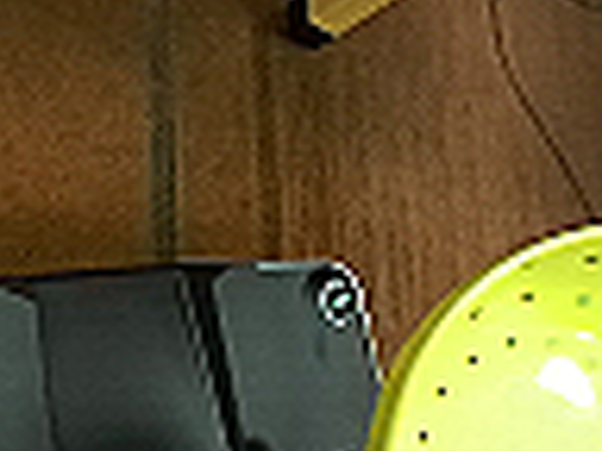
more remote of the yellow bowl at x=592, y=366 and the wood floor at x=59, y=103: the wood floor
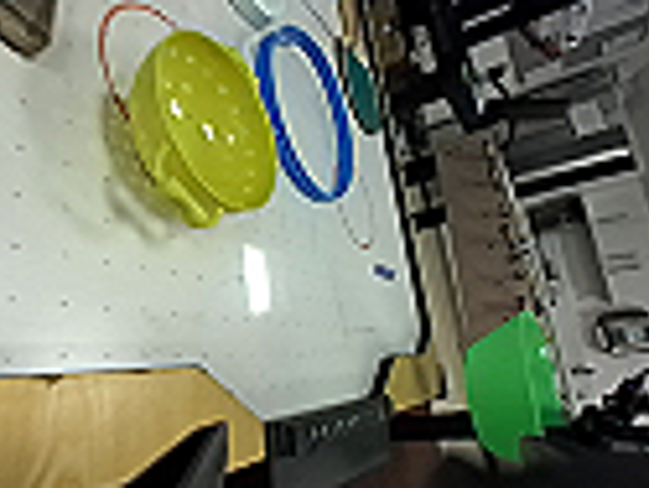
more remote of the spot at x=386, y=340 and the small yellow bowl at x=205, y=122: the spot at x=386, y=340
